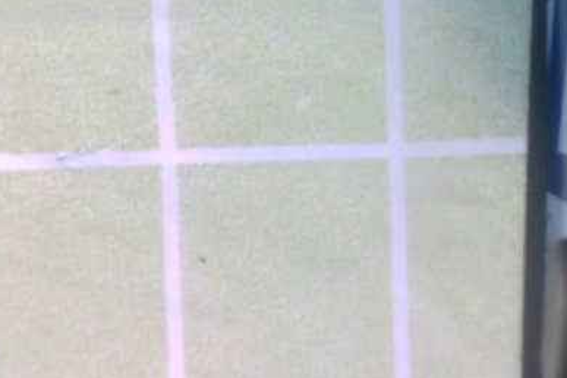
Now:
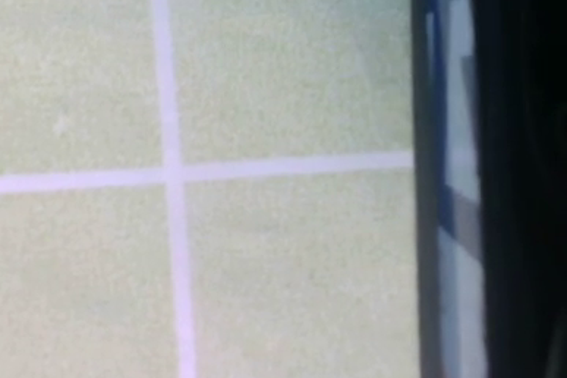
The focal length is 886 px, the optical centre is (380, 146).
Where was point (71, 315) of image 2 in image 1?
[303, 271]
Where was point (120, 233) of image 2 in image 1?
[348, 201]
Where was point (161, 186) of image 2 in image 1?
[385, 161]
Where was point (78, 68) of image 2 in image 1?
[318, 54]
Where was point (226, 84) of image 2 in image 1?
[445, 71]
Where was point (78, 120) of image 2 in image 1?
[316, 100]
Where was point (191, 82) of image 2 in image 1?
[415, 69]
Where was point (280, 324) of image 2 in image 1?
[485, 289]
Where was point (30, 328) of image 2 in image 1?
[268, 281]
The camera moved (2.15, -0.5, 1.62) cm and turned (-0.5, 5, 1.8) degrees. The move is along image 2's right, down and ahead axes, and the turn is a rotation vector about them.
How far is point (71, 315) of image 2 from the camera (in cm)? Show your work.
In image 1: (303, 271)
Lens distortion: small
With the camera's turn undone = (303, 271) rotated by (0.5, -5, -1.8) degrees = (228, 268)
Parallax in x = 228 - 71 = 157 px
Pixels from centre = 228 - 380 = -152 px
Depth = (focal length * move right - pixels from centre * move ahead) / parallax = (886 * 2.15 - (-152) * 1.62) / 157 = (1904.9 - (-246.24)) / 157 = 2151.14 / 157 = 13.7 cm
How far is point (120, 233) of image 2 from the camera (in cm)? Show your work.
In image 1: (348, 201)
Lens distortion: small
With the camera's turn undone = (348, 201) rotated by (0.5, -5, -1.8) degrees = (272, 196)
Parallax in x = 272 - 120 = 152 px
Pixels from centre = 272 - 380 = -108 px
Depth = (focal length * move right - pixels from centre * move ahead) / parallax = (886 * 2.15 - (-108) * 1.62) / 152 = (1904.9 - (-174.96)) / 152 = 2079.86 / 152 = 13.7 cm
